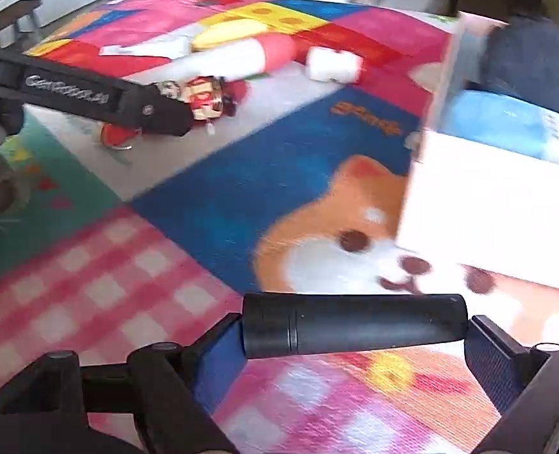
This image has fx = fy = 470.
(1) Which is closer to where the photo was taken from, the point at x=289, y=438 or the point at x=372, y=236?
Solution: The point at x=289, y=438
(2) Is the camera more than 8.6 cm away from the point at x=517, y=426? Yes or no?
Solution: No
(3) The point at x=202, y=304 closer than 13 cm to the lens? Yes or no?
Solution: No
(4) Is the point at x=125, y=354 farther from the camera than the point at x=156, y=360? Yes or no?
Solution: Yes
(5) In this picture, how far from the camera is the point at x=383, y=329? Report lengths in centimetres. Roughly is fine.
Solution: Approx. 12 cm
